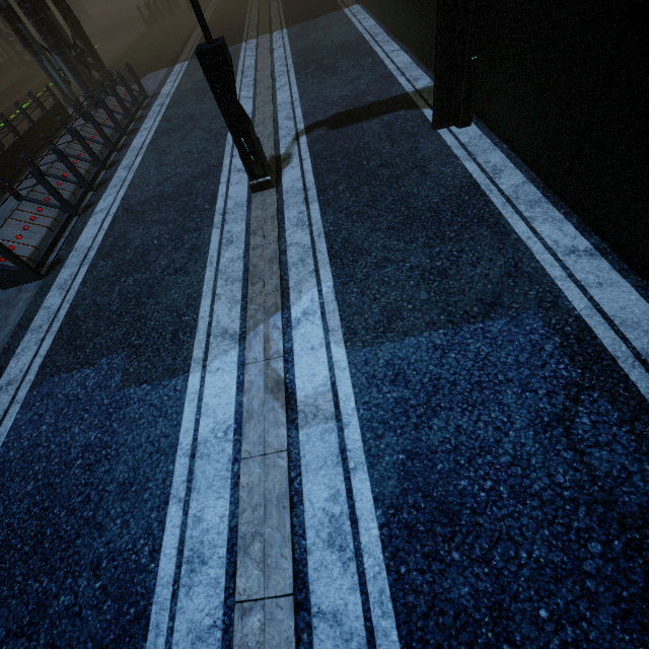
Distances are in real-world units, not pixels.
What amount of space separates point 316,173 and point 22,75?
34944mm

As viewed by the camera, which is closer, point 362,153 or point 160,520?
point 160,520

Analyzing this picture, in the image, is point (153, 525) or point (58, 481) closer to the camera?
point (153, 525)

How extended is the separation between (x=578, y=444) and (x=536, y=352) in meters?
1.02

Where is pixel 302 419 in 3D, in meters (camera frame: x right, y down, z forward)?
(-0.26, 1.13, 3.86)

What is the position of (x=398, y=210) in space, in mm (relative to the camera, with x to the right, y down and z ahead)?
(1291, -2004, 5699)

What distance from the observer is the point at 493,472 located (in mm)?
3096

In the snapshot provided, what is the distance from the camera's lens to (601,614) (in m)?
2.42

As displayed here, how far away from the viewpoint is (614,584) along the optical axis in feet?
8.17

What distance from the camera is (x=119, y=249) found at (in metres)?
7.00

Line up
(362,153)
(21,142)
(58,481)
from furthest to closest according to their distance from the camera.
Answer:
(21,142) → (362,153) → (58,481)

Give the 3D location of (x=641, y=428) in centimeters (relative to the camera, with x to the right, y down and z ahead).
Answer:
(297, 97, 304)

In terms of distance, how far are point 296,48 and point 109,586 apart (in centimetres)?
1703

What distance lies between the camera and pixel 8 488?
416 centimetres

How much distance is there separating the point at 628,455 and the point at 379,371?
2396 millimetres

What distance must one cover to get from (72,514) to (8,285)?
591cm

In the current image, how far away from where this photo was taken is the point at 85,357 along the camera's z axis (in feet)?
17.3

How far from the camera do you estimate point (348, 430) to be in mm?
3633

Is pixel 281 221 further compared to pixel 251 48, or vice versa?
pixel 251 48

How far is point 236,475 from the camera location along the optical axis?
364 centimetres

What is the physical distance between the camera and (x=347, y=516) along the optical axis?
315 centimetres

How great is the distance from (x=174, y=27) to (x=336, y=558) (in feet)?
107

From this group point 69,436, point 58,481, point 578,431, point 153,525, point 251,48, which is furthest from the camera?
point 251,48
